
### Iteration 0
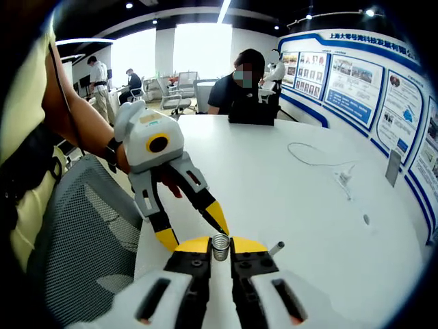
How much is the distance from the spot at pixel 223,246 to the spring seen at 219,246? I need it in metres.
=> 0.003 m
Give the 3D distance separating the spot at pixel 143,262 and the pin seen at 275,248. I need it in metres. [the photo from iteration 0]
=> 0.214 m

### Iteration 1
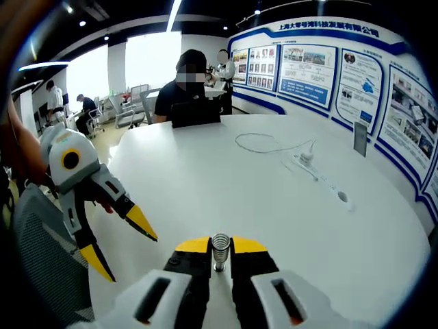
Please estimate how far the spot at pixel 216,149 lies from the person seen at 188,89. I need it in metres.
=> 0.635 m
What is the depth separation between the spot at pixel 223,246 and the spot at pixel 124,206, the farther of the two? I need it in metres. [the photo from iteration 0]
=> 0.110 m
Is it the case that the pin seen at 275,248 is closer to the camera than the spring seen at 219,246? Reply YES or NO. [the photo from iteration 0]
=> NO
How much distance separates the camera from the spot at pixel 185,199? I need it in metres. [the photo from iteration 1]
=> 0.278 m
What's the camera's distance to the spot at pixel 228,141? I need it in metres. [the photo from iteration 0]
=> 0.504 m
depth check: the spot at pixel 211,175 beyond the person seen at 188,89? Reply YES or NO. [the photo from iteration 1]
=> NO
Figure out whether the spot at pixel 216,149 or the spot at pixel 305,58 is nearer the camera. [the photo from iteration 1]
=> the spot at pixel 216,149
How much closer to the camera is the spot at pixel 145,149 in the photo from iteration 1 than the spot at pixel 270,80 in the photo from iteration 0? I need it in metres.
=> 1.629 m
